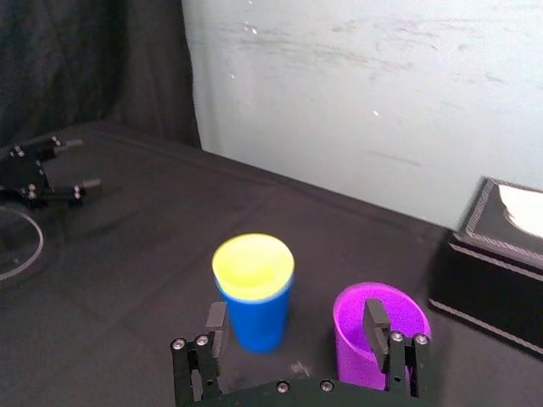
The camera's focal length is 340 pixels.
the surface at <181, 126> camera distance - 93 cm
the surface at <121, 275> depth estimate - 39 cm
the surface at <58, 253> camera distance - 42 cm
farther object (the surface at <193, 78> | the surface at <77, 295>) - the surface at <193, 78>
